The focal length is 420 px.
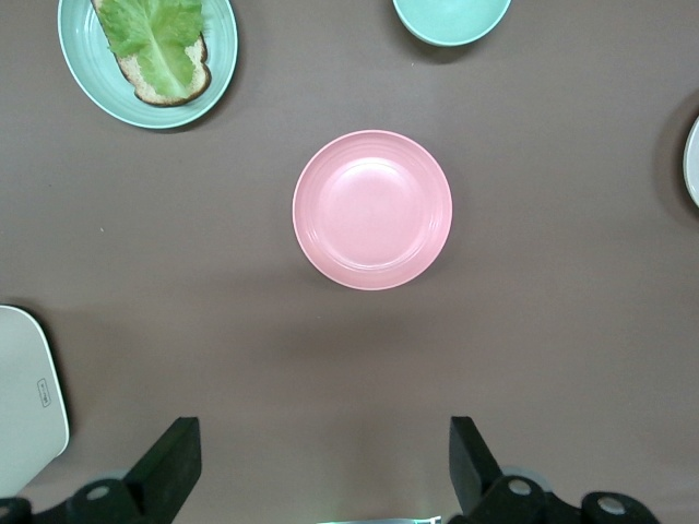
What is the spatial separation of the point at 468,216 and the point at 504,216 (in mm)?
47

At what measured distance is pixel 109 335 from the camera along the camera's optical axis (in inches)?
22.65

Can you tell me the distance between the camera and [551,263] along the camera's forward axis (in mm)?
564

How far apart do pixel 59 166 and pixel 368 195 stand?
0.39 m

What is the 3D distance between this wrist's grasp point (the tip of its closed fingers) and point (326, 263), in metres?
0.38

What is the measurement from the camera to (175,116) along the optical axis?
50.8 cm

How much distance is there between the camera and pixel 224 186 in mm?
537

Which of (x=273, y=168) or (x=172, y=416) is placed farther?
(x=172, y=416)

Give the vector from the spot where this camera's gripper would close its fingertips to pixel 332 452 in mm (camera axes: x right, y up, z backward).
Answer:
(-19, -210, -453)

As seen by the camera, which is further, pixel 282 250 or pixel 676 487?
pixel 676 487

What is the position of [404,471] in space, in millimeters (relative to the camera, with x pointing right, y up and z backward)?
(77, -304, -626)

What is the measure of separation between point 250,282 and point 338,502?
1.190 ft

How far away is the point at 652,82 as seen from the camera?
0.52 meters

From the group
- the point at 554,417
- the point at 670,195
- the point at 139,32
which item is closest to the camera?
the point at 139,32

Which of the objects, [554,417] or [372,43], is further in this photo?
[554,417]

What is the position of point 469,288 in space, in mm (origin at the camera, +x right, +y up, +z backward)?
(156, -30, -570)

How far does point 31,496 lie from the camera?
0.63 m

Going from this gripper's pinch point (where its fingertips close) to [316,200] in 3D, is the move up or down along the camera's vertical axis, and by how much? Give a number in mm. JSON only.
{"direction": "up", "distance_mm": 146}

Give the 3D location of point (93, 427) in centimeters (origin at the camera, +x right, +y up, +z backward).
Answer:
(-37.4, -23.2, -60.4)

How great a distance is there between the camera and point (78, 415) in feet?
1.97

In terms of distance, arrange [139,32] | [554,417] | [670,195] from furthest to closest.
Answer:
[554,417], [670,195], [139,32]

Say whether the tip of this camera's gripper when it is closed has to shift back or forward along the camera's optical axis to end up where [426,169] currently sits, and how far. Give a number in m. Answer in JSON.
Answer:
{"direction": "forward", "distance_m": 0.355}

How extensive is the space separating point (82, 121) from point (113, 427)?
0.42 metres

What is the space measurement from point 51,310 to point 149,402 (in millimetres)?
180

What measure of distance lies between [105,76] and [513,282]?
22.50 inches

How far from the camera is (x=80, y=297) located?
0.56 meters

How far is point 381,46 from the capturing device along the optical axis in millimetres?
505
